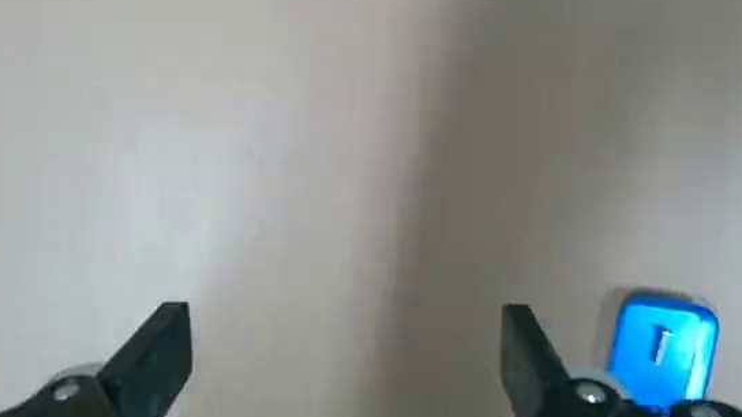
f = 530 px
How far across, left or right, is the screw at (704, 414) from the jaws?
Options: right 6.5 cm | left 6.5 cm
right 6.5 cm
How far is the screw at (704, 414) from where the picture was taken?
Options: 6.3 cm | 3.2 cm | 8.8 cm | 4.5 cm
8.8 cm
